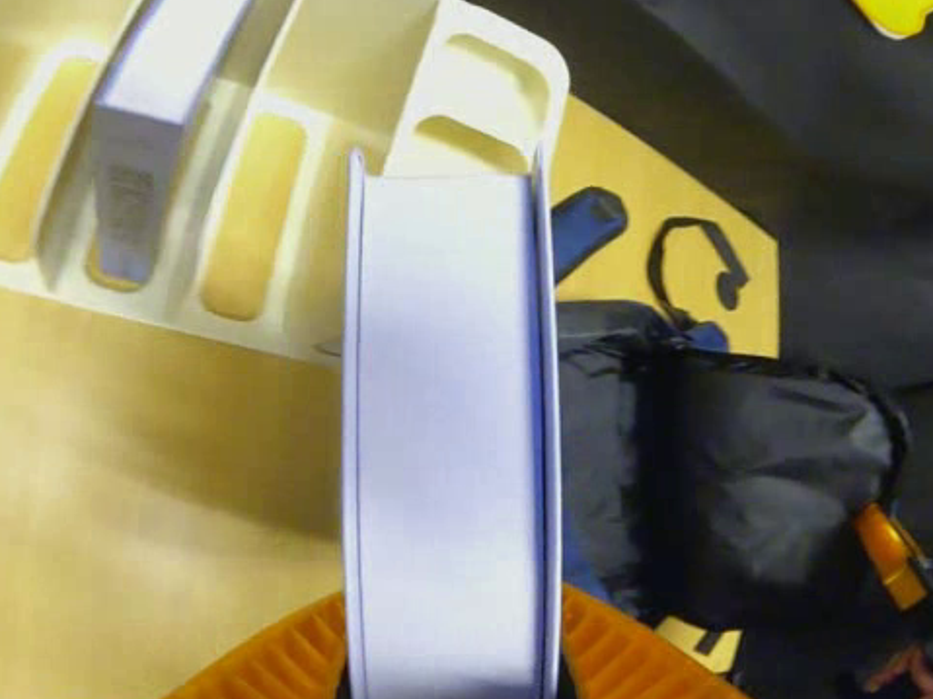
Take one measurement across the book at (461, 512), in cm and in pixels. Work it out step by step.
Real size ≈ 3.7 cm
Edge pixels: (341, 515), (559, 511)
Size in the image = √((559 - 341)² + (515 - 511)²) = 218 px
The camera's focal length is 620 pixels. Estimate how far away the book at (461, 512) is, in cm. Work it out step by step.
Depth = focal length · real size / size in the image = 620 · 3.7 / 218 = 10.5 cm
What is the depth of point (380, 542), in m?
0.098
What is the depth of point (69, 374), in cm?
30.8
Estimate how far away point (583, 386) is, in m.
0.502
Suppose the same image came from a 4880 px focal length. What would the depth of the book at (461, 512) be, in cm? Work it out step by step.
Depth = focal length · real size / size in the image = 4880 · 3.7 / 218 = 82.8 cm
